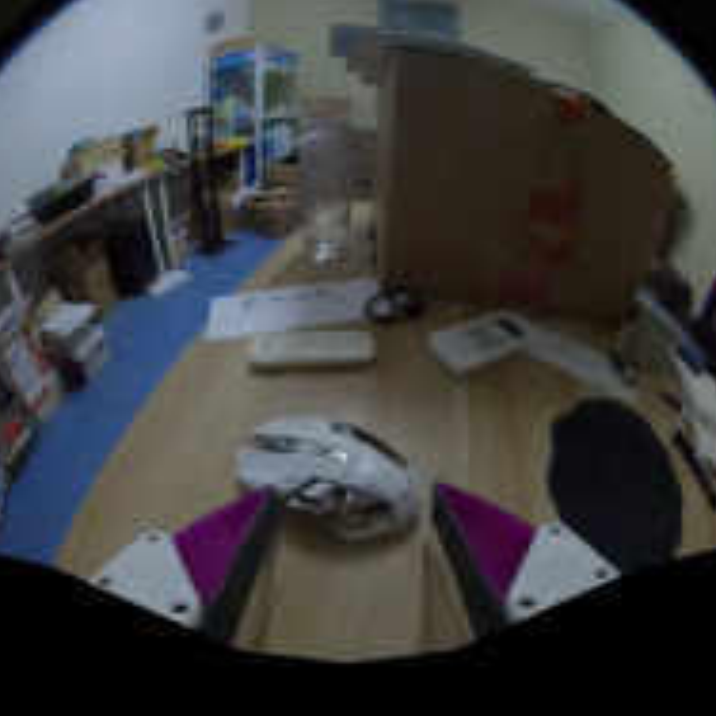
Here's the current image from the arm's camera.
Q1. Which is farther away in this picture, the spot at pixel 108,150 or the spot at pixel 550,192?
A1. spot at pixel 108,150

Q2. Is the spot at pixel 618,413 less than 100 mm away from where the picture was taken? True or false?
A2. False

Q3. I need the actual distance from the spot at pixel 550,192 to the spot at pixel 108,150, not the on-screen one. I need it in millimetres. Just the number.
A3. 2377

Q4. Guess how far the spot at pixel 397,531 is from the lens. I need it in millimetres. Just the number.
A4. 199

Q5. What's the distance to the spot at pixel 89,439 from the camera position (millimetres)? Just the number.
A5. 971

Q6. What's the range from the camera to the spot at pixel 447,378 (millimetres)? Just the number.
A6. 310

Q7. Based on this photo, what's the distance between the spot at pixel 89,439 and the spot at pixel 447,378 (millimetres)? Just the number.
A7. 1368

Q8. What distance is there between the spot at pixel 397,531 and the spot at pixel 618,413 (millimetres)? Just the number.
A8. 278

